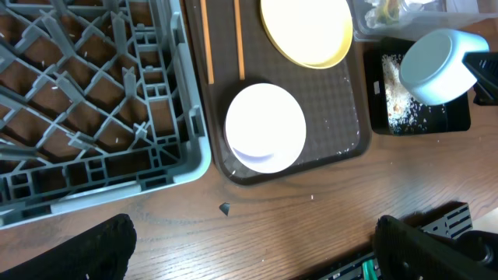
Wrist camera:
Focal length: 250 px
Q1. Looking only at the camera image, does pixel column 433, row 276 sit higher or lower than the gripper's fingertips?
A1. Lower

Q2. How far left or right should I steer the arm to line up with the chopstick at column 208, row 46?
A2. Left: 6.0 cm

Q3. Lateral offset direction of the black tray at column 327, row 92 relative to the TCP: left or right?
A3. Right

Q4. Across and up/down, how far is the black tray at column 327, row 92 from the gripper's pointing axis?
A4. Right: 13.5 cm; down: 4.7 cm

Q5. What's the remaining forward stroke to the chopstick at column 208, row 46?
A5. 30.7 cm

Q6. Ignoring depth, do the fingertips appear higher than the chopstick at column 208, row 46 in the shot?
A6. No

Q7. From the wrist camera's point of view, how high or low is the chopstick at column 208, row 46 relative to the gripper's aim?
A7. Up: 3.4 cm

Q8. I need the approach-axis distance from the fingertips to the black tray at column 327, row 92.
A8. 36.5 cm

